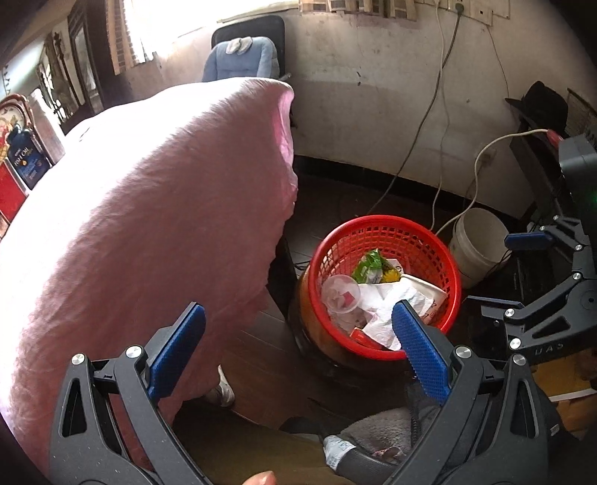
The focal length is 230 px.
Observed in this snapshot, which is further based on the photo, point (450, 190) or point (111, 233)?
point (450, 190)

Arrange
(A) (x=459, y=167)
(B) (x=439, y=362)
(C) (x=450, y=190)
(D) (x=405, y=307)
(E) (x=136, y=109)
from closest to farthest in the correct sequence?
(B) (x=439, y=362) → (D) (x=405, y=307) → (E) (x=136, y=109) → (A) (x=459, y=167) → (C) (x=450, y=190)

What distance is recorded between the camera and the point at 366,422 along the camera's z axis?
0.23m

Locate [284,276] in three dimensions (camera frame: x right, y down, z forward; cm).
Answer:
(-3.2, 8.6, 52.3)

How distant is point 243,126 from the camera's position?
208 millimetres

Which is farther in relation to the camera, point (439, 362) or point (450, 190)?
point (450, 190)

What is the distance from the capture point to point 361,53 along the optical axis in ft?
2.09

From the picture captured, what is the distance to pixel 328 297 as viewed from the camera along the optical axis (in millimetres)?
321

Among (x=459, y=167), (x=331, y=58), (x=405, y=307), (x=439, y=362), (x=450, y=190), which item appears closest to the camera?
(x=439, y=362)

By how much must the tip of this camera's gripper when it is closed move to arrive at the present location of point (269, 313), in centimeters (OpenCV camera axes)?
(-10.8, 24.0, 68.8)

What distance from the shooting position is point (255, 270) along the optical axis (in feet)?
0.91

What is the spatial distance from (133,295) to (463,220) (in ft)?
3.03

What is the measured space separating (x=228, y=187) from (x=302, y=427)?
36.7 cm

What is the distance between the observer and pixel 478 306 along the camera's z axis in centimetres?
12.4

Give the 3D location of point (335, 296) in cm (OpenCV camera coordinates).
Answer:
(5.4, 8.4, 32.9)

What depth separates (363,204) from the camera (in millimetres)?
1099

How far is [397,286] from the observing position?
11.30 inches

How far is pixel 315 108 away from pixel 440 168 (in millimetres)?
637

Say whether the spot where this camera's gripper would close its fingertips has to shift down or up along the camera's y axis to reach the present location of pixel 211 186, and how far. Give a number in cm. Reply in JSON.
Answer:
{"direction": "up", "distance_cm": 8.1}

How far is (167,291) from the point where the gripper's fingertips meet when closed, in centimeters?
11.6

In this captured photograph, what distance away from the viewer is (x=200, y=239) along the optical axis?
190 millimetres

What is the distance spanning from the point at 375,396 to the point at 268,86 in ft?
2.81

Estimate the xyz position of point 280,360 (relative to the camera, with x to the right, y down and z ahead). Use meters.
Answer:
(-0.065, 0.421, 0.716)

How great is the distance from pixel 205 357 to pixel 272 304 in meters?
0.59

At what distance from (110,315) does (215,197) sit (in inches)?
5.32

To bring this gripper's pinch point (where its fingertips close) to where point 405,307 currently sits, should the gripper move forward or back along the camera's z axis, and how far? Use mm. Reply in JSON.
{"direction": "back", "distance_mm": 31}

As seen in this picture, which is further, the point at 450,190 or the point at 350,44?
the point at 450,190
